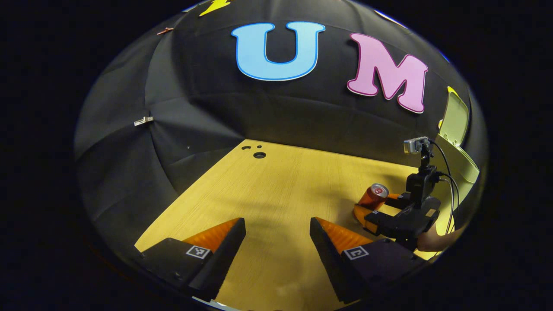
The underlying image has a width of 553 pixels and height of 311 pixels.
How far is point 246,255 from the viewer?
0.22 metres

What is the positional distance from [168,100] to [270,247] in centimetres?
75.2

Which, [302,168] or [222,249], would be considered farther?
[302,168]

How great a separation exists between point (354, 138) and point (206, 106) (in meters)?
0.66

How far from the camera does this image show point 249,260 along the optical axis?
0.703ft

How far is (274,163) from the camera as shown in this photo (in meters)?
0.54

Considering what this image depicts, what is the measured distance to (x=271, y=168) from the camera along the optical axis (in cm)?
51.1

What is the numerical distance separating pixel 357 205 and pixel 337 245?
0.28 meters

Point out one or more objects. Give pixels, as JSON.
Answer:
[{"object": "bin", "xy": [459, 162]}]

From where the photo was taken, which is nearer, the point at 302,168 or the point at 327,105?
the point at 327,105

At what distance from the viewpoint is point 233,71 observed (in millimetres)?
402

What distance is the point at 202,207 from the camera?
1.085ft

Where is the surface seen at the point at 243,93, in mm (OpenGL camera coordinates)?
(-127, 292, -469)

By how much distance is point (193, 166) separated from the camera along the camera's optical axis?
0.64 m

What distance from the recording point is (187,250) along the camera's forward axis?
0.06m

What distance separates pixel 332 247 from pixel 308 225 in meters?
0.24

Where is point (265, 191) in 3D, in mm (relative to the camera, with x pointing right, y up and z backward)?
(-33, -109, -408)

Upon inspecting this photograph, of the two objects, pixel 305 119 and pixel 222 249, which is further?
pixel 305 119
